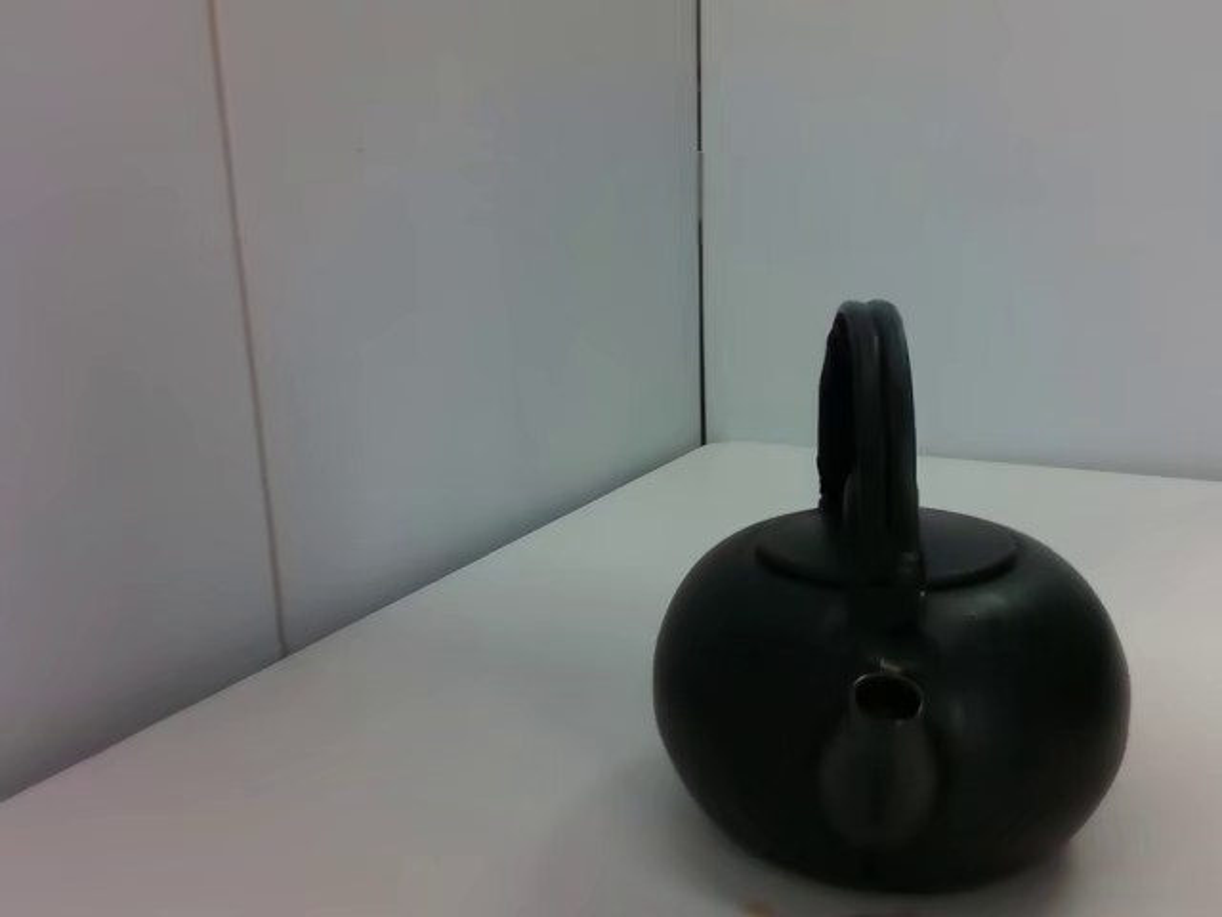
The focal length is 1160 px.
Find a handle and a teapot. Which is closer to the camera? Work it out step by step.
Handle: pixel (867, 425), depth: about 29.6 cm
Teapot: pixel (863, 730), depth: about 26.8 cm
Compare the depths: 26.8 < 29.6
Closer: teapot
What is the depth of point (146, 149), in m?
0.43
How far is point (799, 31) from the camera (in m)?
0.74
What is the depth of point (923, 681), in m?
0.29
